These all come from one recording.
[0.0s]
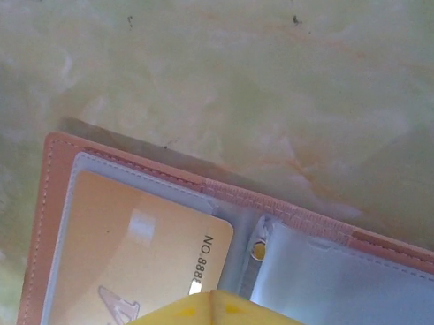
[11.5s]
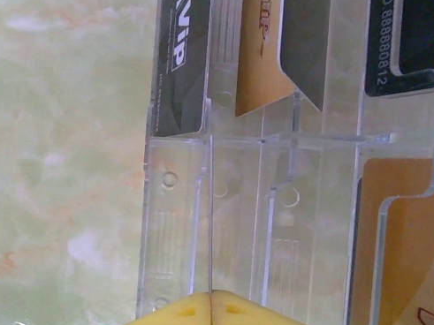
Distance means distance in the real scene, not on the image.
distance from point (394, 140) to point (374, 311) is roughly 0.045 m
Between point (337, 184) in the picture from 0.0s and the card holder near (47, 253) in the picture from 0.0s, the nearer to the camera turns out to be point (337, 184) in the picture from 0.0s.
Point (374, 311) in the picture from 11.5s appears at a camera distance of 0.090 m.
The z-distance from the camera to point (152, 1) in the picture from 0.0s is 0.111 m.
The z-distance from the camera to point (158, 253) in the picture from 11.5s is 0.167 m.
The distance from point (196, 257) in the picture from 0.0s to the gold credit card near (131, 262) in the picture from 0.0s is 0.023 m.
